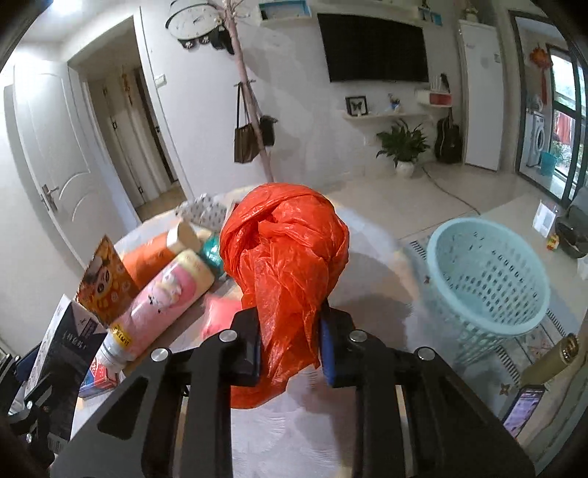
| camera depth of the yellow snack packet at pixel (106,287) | 17.8 centimetres |
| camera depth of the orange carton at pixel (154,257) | 23.1 centimetres |
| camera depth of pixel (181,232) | 24.3 centimetres |
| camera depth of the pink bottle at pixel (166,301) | 19.0 centimetres |
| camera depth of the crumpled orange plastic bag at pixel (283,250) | 9.6 centimetres |
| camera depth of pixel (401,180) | 183.3 centimetres |
